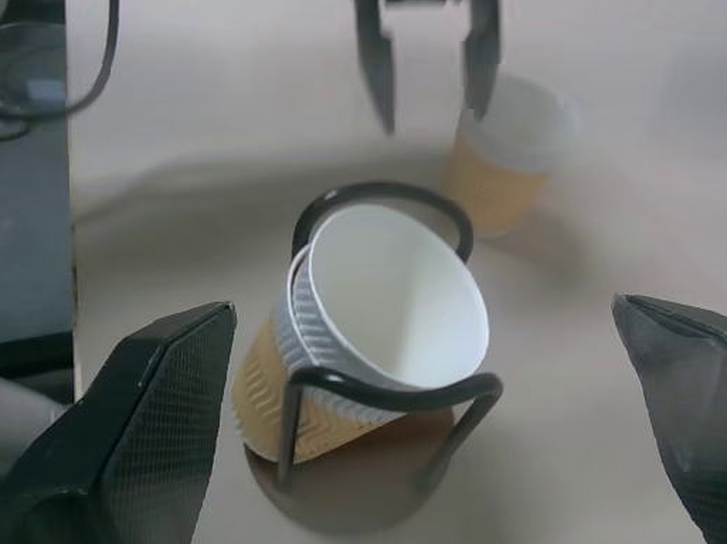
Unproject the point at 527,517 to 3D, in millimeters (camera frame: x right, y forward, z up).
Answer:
(75, 255, -113)

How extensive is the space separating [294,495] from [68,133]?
10.79 inches

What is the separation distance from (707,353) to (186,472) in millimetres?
72

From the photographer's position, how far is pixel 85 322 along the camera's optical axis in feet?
0.95

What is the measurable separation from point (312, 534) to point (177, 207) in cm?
20.4

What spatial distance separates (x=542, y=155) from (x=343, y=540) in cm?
22.3

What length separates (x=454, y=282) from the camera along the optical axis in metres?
0.21

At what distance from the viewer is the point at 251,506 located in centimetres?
24.1

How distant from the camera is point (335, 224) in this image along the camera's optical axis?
0.620 feet

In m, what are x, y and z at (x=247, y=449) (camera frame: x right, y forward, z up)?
(-0.052, 0.254, -0.080)

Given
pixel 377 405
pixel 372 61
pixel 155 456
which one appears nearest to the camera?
pixel 155 456

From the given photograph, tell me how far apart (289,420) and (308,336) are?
0.04 meters

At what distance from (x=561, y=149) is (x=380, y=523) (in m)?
0.22

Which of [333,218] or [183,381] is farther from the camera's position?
[333,218]

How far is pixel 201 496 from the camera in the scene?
3.34 inches

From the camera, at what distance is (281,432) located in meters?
0.20

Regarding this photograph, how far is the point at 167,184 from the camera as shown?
35.0 cm

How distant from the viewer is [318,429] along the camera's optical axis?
0.642 ft

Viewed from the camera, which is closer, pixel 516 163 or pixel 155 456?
pixel 155 456

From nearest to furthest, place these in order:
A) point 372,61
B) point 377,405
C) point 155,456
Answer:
1. point 155,456
2. point 377,405
3. point 372,61

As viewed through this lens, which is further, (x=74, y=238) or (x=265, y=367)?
(x=74, y=238)

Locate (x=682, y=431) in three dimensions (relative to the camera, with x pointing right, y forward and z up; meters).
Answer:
(0.046, 0.079, -0.023)

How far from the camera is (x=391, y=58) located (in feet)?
0.98
